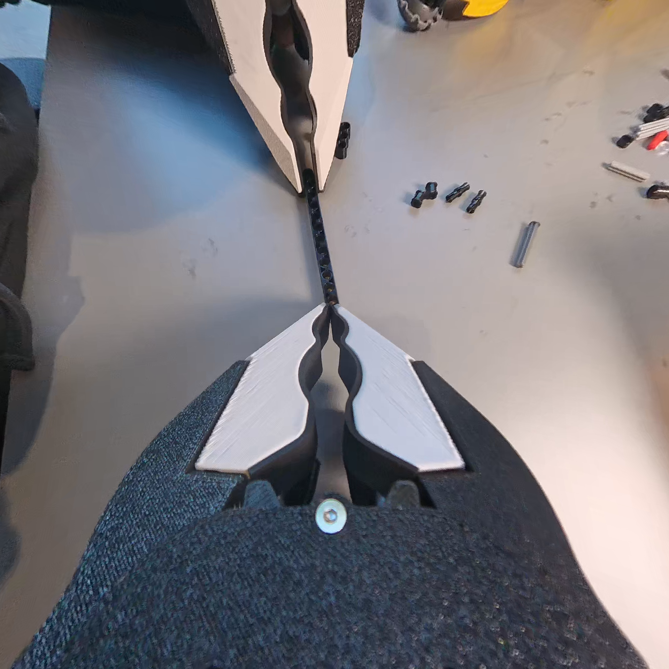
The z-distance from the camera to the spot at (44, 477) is 14.4 cm.
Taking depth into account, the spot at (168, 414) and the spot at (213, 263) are 9.1 cm apart.
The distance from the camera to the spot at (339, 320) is 12.2 cm.
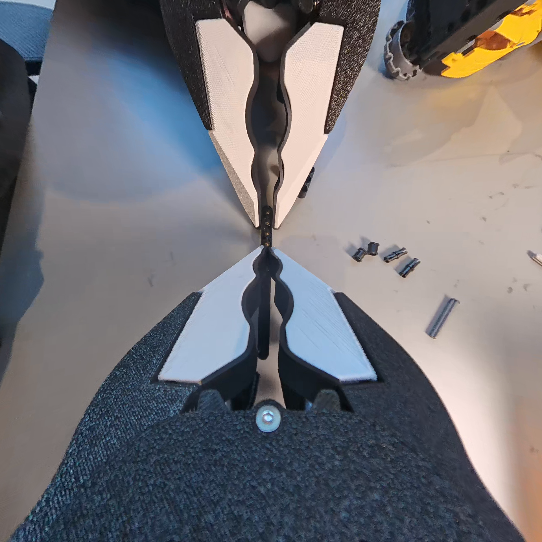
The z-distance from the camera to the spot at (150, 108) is 18.1 cm.
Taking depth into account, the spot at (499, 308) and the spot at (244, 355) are 19.2 cm apart.
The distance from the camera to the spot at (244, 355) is 7.0 cm.
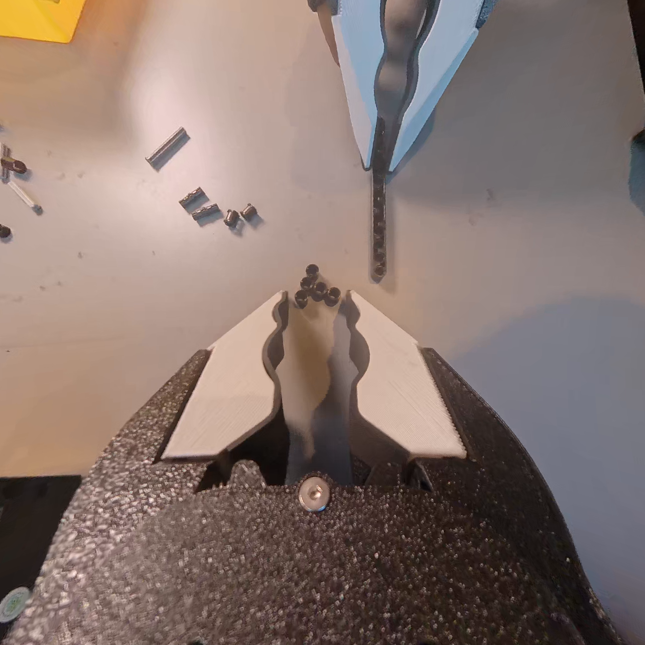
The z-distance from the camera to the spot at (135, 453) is 6.3 cm.
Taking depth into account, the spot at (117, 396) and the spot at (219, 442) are 11.9 cm apart.
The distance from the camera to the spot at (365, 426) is 7.0 cm.
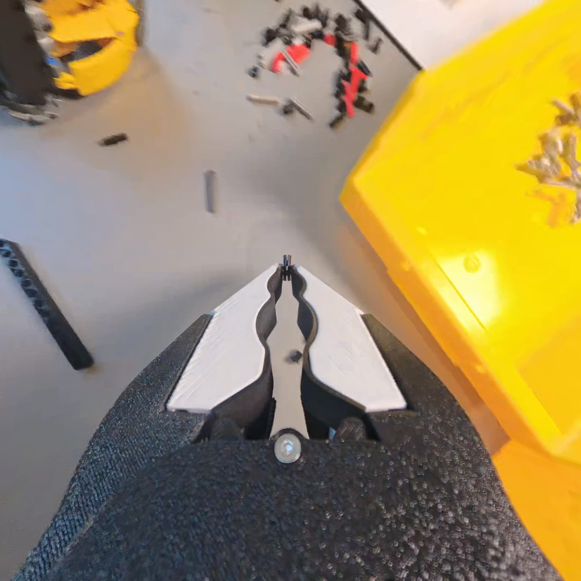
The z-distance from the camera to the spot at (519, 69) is 14.8 cm.
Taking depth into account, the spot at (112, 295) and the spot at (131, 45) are 18.7 cm apart.
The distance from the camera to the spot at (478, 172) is 20.8 cm.
